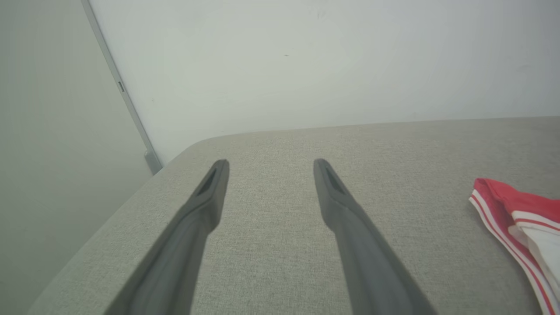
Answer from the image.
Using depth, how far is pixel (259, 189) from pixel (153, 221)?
About 163 mm

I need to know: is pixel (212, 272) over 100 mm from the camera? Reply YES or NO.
YES

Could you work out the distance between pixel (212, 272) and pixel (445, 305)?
About 218 mm

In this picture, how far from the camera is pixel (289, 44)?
About 625 mm

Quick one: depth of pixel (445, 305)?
About 172 mm

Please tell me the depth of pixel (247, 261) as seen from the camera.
About 232 mm

